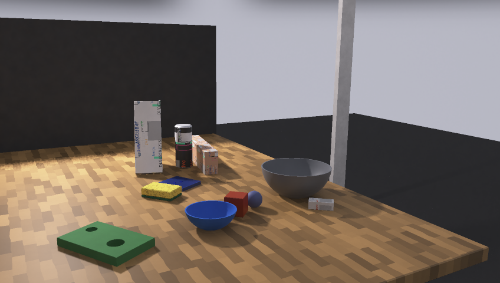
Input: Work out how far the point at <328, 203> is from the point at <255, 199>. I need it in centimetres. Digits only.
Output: 16.9
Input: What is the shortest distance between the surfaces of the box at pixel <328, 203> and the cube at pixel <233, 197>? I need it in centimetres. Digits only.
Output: 14.2
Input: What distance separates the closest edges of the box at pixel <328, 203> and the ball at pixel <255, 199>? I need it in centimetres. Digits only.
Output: 10.8
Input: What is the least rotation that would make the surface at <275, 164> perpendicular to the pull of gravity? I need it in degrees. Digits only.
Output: 76
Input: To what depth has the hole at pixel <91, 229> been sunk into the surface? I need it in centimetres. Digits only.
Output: 0.7
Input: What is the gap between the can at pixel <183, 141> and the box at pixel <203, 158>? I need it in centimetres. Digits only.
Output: 1.3
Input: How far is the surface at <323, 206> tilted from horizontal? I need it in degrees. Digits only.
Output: 90
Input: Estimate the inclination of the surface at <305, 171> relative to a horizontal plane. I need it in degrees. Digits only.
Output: 62
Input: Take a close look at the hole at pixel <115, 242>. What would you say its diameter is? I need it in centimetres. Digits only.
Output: 3.3
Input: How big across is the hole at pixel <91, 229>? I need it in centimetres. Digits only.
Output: 2.3
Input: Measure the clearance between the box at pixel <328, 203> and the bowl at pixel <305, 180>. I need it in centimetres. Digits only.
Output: 2.0
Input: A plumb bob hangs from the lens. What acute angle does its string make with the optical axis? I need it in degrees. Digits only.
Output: 78
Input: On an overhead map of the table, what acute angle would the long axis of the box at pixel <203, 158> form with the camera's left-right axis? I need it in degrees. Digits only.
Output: 70
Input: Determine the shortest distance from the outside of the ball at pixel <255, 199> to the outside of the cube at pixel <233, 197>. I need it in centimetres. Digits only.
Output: 0.7
